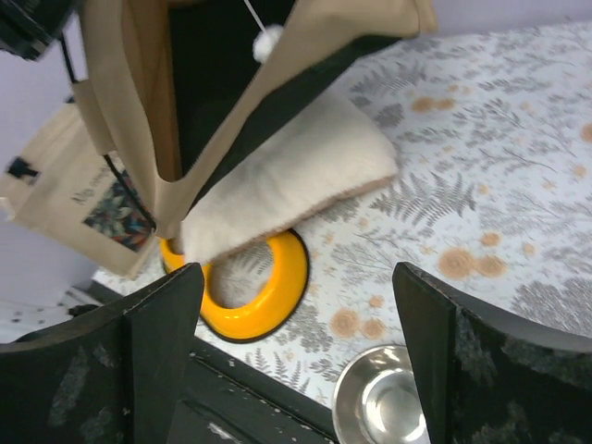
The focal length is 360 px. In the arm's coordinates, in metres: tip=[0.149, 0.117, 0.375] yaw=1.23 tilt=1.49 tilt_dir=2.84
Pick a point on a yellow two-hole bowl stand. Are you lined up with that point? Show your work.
Yellow two-hole bowl stand: pixel (250, 323)
Where the gripper would land, going straight down: (440, 403)
Offset right in the picture ≈ -0.245 m
Offset up in the picture ≈ 0.124 m
Picture right, in the arm's axes = (cos(yaw), sin(yaw)) = (cos(1.23), sin(1.23)) = (0.334, 0.942)
Picture up, in the arm's axes = (-sin(yaw), cos(yaw)) = (-0.942, 0.334)
Move = offset right * picture right + offset up * picture up = -0.245 * (0.334, 0.942) + 0.124 * (-0.942, 0.334) = (-0.199, -0.189) m
Target = tip + move = (0.149, 0.117) + (-0.199, -0.189) = (-0.050, -0.072) m
Length of the move = sqrt((-0.199)^2 + (-0.189)^2) = 0.274 m
Lined up (within 0.02 m)? 0.274 >= 0.02, so no
